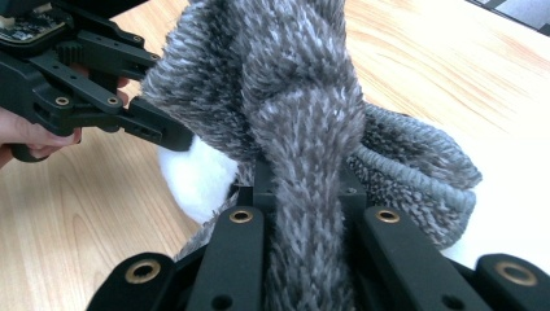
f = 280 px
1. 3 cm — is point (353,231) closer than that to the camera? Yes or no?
No.
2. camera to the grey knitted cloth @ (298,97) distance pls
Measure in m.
Approximately 0.079 m.
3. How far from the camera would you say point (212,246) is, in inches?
Approximately 2.4 in.
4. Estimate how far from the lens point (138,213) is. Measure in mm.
Approximately 234 mm.
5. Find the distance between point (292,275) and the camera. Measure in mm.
Approximately 66 mm.
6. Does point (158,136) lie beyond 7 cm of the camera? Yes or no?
Yes.
